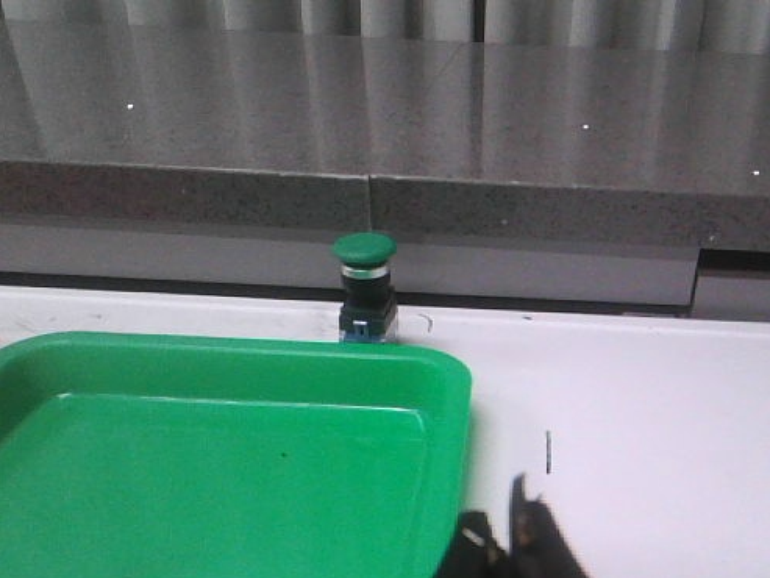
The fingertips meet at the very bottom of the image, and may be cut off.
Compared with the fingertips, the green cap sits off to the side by 3.1 inches to the left.
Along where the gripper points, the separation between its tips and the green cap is 13.6 inches.
